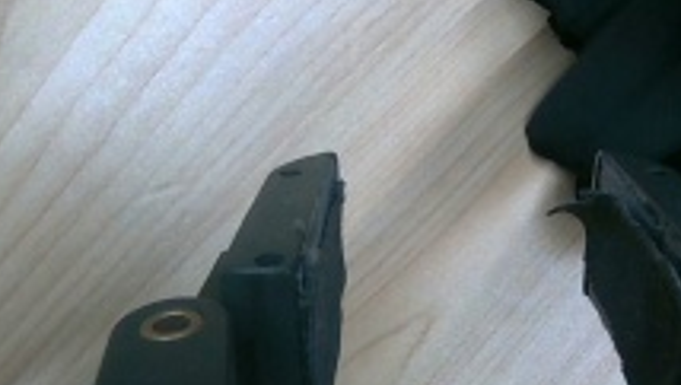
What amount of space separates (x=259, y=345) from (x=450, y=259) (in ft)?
0.294

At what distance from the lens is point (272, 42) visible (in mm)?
175

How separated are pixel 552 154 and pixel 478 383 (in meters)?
0.059

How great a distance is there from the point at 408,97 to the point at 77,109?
3.06 inches

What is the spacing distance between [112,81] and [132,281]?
0.157ft

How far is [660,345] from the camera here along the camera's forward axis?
0.267 feet

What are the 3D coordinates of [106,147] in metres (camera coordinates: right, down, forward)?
(-0.053, -0.010, 0.167)

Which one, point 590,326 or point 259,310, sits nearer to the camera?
point 259,310

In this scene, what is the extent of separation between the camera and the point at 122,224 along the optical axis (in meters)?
0.162

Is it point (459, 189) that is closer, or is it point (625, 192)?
point (625, 192)

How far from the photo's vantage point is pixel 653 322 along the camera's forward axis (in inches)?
3.29

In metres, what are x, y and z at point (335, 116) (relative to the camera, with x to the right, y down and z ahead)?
(-0.001, -0.018, 0.171)

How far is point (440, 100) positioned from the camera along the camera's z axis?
0.173 metres

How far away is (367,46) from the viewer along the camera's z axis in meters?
0.176

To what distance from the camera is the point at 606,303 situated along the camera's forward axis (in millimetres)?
102

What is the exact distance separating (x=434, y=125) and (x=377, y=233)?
0.031 meters

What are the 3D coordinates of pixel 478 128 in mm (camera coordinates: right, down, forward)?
(35, -16, 172)

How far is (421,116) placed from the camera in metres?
0.172

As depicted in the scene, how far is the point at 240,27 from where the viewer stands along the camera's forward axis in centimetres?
17.6

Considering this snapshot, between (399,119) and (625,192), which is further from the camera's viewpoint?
(399,119)

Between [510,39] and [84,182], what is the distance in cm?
11.0
